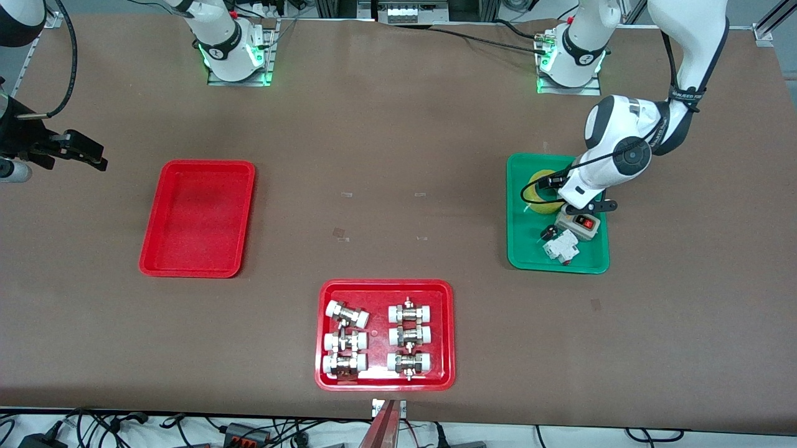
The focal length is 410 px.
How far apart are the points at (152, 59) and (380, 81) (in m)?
0.734
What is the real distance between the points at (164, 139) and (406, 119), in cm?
72.4
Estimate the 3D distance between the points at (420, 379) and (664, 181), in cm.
88.3
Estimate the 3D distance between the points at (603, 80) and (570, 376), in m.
0.893
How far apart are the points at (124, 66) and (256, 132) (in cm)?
50.2
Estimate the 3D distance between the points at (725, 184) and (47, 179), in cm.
194.3
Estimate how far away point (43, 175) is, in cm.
117.5
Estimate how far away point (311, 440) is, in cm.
95.0
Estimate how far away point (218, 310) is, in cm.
104.2
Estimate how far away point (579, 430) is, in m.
0.955
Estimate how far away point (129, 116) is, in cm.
123.2
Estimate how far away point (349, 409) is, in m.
0.964
